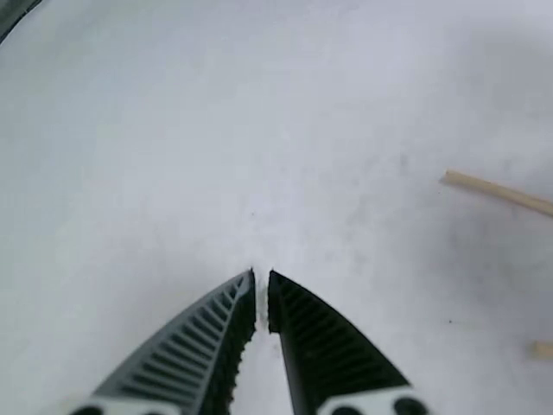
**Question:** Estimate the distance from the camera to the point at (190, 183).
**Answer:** 9.3 inches

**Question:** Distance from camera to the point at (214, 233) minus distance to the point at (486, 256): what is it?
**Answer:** 1.3 inches

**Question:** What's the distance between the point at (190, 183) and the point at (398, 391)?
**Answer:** 7.1 inches

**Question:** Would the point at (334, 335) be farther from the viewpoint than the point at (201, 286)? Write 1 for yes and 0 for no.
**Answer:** 0

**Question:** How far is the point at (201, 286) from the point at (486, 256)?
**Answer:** 5.5 inches

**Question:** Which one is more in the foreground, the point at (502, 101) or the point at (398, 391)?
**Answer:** the point at (398, 391)

